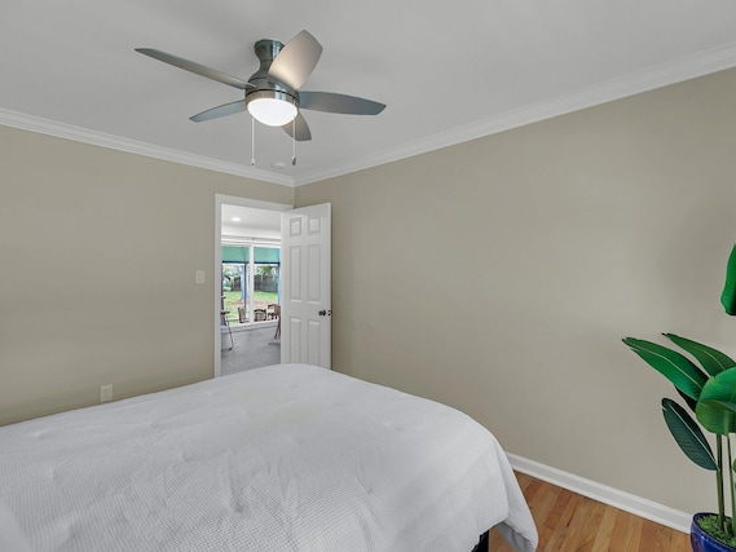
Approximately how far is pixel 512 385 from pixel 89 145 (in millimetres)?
3590

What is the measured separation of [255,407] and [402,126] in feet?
6.86

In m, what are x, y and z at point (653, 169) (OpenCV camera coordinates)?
(1.55, -0.57, 1.90)

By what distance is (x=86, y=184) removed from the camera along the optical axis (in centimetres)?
274

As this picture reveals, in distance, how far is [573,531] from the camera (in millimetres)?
1845

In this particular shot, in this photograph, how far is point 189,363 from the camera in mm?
3251

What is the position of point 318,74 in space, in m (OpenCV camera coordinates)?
(-0.26, -1.08, 1.91)

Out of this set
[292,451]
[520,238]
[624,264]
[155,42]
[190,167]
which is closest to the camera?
[292,451]

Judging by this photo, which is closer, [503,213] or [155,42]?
[155,42]

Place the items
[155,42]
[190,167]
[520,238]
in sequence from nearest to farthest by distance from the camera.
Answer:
[155,42]
[520,238]
[190,167]

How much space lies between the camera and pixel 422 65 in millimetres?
1838

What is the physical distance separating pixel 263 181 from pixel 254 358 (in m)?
3.12

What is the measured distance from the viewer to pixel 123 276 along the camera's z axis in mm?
2902

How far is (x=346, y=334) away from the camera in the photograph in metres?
3.57

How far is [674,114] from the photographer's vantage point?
1.85 meters

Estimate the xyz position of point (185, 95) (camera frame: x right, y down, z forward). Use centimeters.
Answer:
(-109, -108, 215)

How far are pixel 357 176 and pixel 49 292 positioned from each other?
2573mm

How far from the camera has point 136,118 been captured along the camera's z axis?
2.47 meters

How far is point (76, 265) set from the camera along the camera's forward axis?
2699 mm

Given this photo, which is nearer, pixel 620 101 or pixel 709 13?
pixel 709 13

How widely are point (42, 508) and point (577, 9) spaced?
2.50m

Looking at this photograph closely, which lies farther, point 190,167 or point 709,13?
point 190,167

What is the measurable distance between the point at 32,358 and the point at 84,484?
6.74 feet
